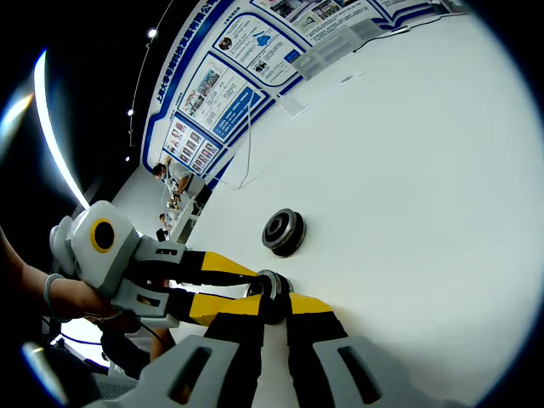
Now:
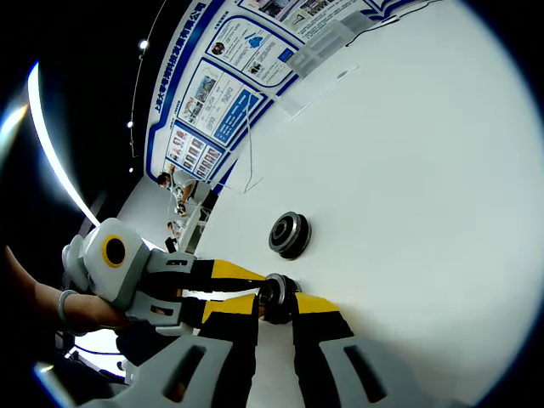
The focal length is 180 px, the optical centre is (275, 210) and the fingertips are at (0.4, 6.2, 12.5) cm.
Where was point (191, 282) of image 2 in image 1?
[180, 273]
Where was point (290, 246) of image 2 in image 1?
[284, 243]
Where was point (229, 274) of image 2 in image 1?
[219, 267]
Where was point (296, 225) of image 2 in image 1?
[291, 223]
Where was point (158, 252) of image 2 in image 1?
[148, 240]
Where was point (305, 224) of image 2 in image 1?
[300, 222]
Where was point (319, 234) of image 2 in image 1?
[313, 233]
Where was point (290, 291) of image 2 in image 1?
[283, 290]
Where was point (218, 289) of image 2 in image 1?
[207, 282]
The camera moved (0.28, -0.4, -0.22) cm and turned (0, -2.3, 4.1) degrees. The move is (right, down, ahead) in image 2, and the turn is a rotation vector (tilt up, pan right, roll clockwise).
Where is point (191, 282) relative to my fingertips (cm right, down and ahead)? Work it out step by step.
In image 1: (180, 273)
Lens distortion: too large to triangulate
Depth by eye ≈ 14.5 cm
Right of the camera ≈ -7.8 cm
Down from the camera ≈ 6.7 cm
Offset = (right, down, depth) − fingertips = (-7.8, 6.7, 14.5) − (0.4, 6.2, 12.5) = (-8.2, 0.5, 2.0) cm
Between the fingers? no
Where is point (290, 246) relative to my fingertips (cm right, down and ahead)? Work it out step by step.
In image 1: (284, 243)
Lens distortion: small
Without the rotation = (284, 243) rotated by (0, 2.3, -4.1) degrees = (294, 242)
Parallax in x = 294 − 290 = 4 px, too small to triangulate
Depth by eye ≈ 15.4 cm
Right of the camera = (x − centre x) × depth / focal length = (290 − 275) × 15.4 / 180 = 1.3 cm
Down from the camera = (y − centre y) × depth / focal length = (246 − 210) × 15.4 / 180 = 3.1 cm
Offset = (right, down, depth) − fingertips = (1.3, 3.1, 15.4) − (0.4, 6.2, 12.5) = (0.9, -3.1, 2.9) cm
Between the fingers? no
